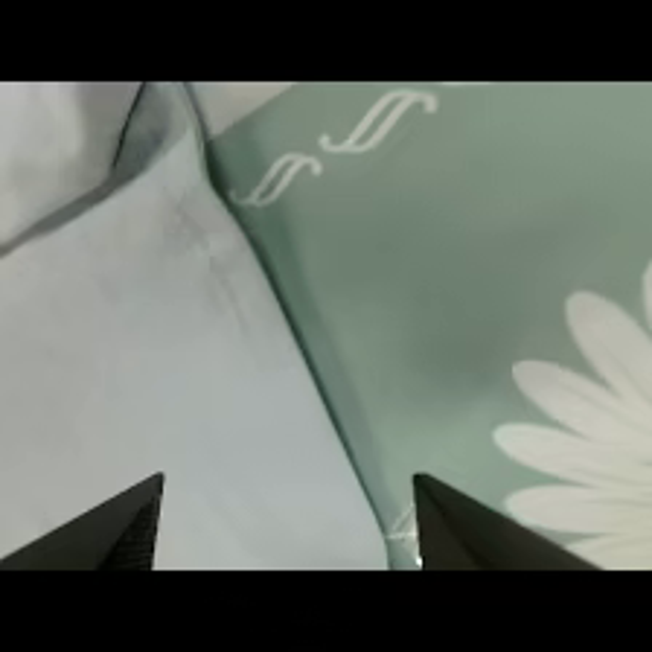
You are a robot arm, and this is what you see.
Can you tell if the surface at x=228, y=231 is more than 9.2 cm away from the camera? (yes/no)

Yes

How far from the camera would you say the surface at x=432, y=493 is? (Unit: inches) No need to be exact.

The depth is 7 in.

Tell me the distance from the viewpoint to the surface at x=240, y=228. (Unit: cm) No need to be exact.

21 cm from the camera.

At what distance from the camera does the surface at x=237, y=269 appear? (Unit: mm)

214 mm from the camera.

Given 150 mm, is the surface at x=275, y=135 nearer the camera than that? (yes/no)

No

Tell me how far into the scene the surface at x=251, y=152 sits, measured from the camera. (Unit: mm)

Maybe 200 mm.

